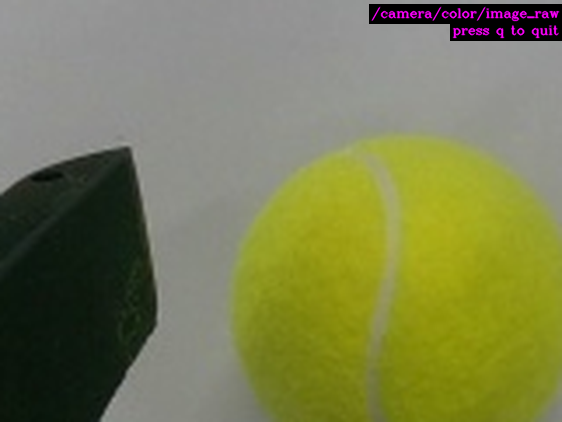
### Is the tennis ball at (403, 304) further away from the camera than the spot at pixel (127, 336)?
Yes

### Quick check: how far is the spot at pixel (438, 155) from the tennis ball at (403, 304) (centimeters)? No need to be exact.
Roughly 3 centimetres

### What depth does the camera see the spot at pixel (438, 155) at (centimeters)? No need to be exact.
Roughly 13 centimetres

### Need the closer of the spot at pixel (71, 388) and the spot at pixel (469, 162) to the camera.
The spot at pixel (71, 388)

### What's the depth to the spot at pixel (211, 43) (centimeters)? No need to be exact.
Roughly 21 centimetres

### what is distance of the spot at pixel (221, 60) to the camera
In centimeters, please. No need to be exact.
Roughly 21 centimetres

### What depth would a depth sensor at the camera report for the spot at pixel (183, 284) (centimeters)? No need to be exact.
Roughly 19 centimetres

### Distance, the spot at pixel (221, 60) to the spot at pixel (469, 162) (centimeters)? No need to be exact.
Roughly 10 centimetres

